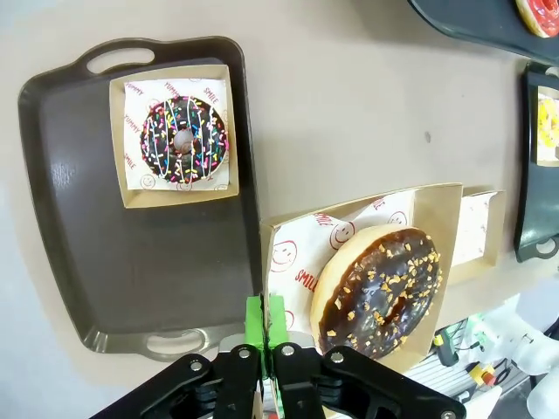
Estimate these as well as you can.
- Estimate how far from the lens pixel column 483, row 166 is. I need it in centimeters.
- 45.0 centimeters
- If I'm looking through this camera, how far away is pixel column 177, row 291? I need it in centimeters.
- 40.9 centimeters
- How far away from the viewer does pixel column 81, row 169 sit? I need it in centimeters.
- 34.2 centimeters
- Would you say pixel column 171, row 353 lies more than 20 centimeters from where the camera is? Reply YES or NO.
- YES
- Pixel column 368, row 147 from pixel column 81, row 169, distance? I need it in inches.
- 14.7 inches
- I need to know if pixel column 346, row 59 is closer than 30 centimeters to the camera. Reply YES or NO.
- NO
